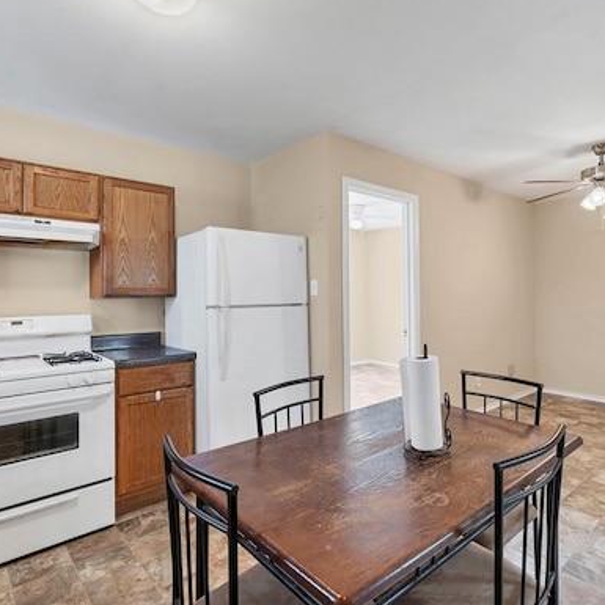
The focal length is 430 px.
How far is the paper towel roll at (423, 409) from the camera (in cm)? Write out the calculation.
Opposite edges: (418, 356), (426, 452)
Real span ≈ 32.8 cm
Span in pixels = √((426 − 418)² + (452 − 356)²) = 96 px
Depth = focal length × real span ÷ span in pixels = 430 × 32.8 ÷ 96 = 146.9 cm
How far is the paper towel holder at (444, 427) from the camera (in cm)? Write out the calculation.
Opposite edges: (449, 396), (405, 451)
Real span ≈ 24.7 cm
Span in pixels = √((449 − 405)² + (451 − 396)²) = 70 px
Depth = focal length × real span ÷ span in pixels = 430 × 24.7 ÷ 70 = 151.7 cm
